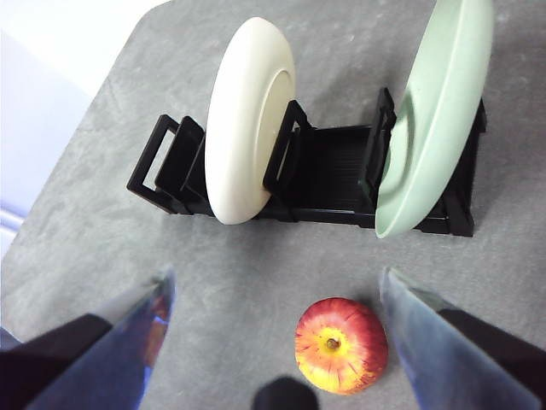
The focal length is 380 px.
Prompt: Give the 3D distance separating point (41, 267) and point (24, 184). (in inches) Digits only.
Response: 31.0

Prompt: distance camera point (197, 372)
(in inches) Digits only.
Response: 16.1

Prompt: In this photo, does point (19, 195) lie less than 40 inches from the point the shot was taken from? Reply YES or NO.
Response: NO

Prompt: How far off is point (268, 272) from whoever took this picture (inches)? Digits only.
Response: 16.5

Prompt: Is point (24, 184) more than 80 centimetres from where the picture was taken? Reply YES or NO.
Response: YES

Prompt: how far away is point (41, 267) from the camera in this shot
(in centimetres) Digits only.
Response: 67.9

